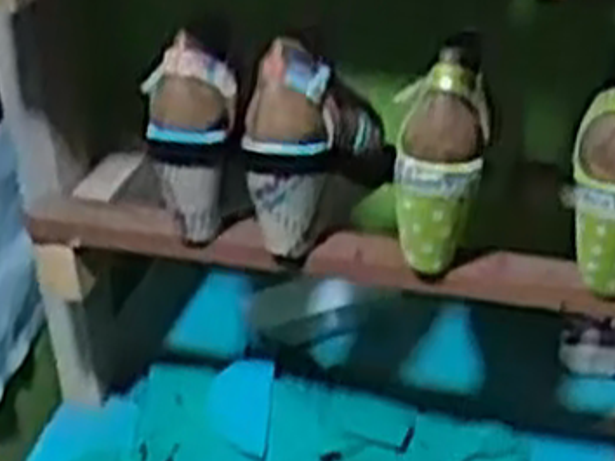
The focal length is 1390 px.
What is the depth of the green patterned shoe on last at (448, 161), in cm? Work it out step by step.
Opposite edges: (443, 47), (439, 276)
Physical size ~ 16.8 cm
Size in the image = sqrt((443 - 439)**2 + (276 - 47)**2) = 229 px
Depth = focal length * physical size / size in the image = 1390 * 16.8 / 229 = 102.0 cm
